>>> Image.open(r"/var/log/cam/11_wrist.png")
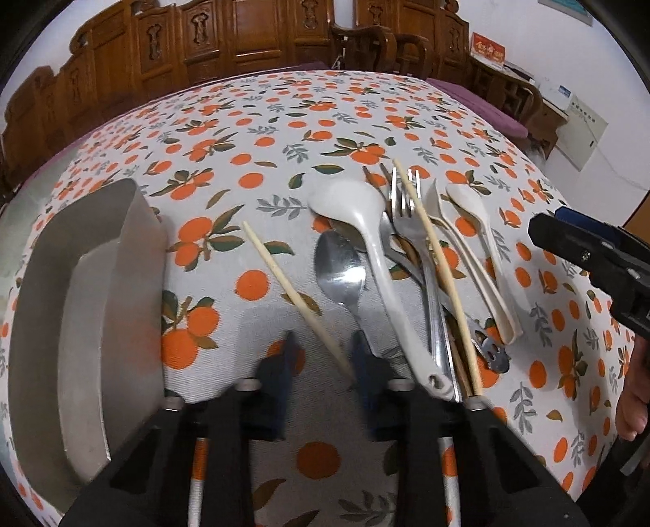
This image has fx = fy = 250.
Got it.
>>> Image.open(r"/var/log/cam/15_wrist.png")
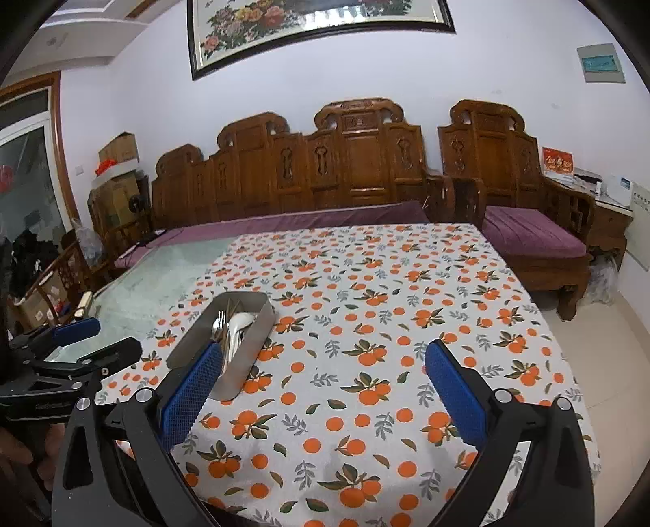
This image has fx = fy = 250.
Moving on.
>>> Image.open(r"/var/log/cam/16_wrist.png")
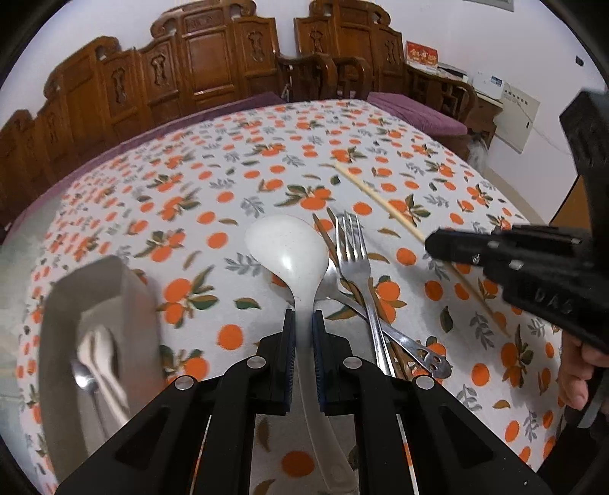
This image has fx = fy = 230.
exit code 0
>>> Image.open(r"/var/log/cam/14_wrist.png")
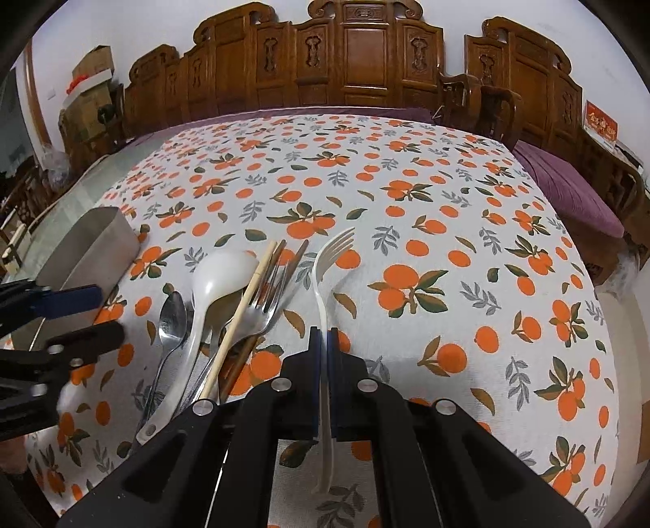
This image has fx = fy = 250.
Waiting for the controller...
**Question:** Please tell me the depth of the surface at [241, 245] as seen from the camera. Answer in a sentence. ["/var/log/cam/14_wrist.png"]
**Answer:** Looking through the camera, the surface at [241, 245] is about 8.7 inches away.

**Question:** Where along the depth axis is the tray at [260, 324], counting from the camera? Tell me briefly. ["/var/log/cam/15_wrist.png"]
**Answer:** The tray at [260, 324] is at a depth of 15.9 inches.

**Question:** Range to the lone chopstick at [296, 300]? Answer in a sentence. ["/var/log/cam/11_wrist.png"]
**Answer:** In camera coordinates, the lone chopstick at [296, 300] has a depth of 5.6 inches.

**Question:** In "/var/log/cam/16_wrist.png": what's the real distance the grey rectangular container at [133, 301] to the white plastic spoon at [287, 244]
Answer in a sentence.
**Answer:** distance from the grey rectangular container at [133, 301] to the white plastic spoon at [287, 244] is roughly 4.8 inches

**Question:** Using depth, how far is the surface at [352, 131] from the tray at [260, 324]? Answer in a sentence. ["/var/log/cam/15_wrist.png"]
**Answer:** Taking depth into account, the surface at [352, 131] and the tray at [260, 324] are 51.0 inches apart.

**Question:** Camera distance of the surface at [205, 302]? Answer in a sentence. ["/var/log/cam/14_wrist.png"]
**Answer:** Judging by eye, the surface at [205, 302] is 6.4 inches from the camera.

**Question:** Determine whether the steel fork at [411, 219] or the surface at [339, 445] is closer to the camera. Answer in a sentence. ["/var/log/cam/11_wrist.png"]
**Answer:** When the steel fork at [411, 219] and the surface at [339, 445] are compared by distance to the camera, the closer is the surface at [339, 445].

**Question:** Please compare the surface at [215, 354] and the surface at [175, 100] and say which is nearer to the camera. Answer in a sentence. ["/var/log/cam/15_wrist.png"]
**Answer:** Between the surface at [175, 100] and the surface at [215, 354], the nearer to the camera turns out to be the surface at [215, 354].

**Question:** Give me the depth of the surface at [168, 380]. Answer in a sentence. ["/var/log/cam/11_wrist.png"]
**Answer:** The distance from the camera to the surface at [168, 380] is 4.4 inches.

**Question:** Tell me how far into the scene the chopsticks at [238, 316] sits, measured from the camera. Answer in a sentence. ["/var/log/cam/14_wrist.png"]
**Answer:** The camera sees the chopsticks at [238, 316] at a depth of 5.7 inches.

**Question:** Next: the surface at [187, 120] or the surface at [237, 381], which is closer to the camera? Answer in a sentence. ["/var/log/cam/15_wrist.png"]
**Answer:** Of the surface at [187, 120] and the surface at [237, 381], the shallower in depth is the surface at [237, 381].

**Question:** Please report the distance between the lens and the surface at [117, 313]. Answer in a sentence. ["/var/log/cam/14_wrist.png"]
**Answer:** The camera is separated from the surface at [117, 313] by 7.0 inches.

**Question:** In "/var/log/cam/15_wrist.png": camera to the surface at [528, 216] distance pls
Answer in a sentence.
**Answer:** Seen from the camera, the surface at [528, 216] lies at a depth of 38.1 inches.

